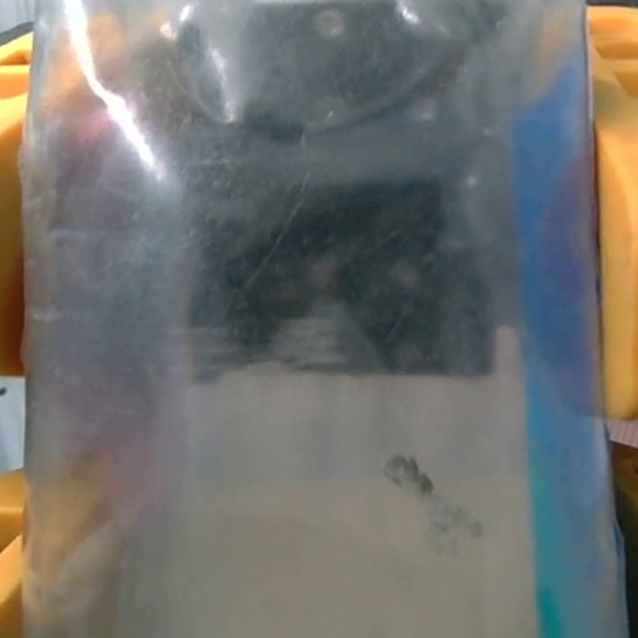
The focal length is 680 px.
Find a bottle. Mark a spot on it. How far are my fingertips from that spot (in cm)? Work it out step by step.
Where the fingertips would meet: at (361, 471), depth ≈ 9.4 cm
Bottle: at (312, 344), depth ≈ 5.6 cm
Forward = object depth − fingertip depth = 5.6 − 9.4 = -3.8 cm
Right of the fingertips ≈ -0.4 cm
Down from the fingertips ≈ -2.4 cm
Straight-line distance = √(forward² + right² + down²) = √((-3.8)² + (-0.4)² + (-2.4)²) = 4.5 cm
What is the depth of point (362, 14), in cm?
6.1
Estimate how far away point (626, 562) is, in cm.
7.2
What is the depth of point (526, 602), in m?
0.054
